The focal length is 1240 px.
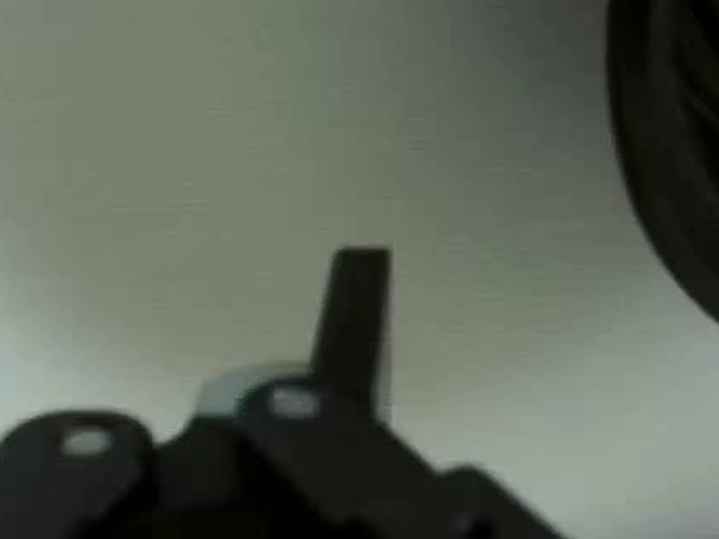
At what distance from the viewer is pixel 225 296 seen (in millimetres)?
255

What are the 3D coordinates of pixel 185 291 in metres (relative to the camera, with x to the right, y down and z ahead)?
(-0.035, 0.004, 0.252)

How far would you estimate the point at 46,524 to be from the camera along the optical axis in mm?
104

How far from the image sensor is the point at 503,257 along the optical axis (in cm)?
26.5

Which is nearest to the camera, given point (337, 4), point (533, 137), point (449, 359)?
point (337, 4)

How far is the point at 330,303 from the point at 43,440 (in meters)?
0.041

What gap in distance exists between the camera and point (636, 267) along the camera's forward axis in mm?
274

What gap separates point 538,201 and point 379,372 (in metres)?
0.125

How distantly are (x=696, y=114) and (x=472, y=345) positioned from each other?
7.3 centimetres

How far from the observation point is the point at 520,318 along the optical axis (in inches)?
10.85

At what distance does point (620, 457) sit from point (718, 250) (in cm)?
11.5

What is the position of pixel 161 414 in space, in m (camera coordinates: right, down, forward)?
(-0.042, 0.031, 0.270)

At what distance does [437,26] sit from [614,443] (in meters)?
0.127

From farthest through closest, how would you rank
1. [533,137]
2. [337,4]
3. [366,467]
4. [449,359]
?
[449,359], [533,137], [337,4], [366,467]

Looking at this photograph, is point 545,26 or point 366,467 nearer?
point 366,467

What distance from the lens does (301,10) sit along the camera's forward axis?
8.71 inches

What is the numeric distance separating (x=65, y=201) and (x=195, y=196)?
0.024 m

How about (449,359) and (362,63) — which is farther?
(449,359)

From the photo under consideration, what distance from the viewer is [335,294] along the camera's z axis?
0.147m

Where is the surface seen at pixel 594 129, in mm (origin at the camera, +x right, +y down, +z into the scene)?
(48, -29, 250)

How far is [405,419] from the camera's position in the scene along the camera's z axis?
286 mm

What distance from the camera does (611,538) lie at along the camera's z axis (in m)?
0.327

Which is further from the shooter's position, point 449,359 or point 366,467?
point 449,359
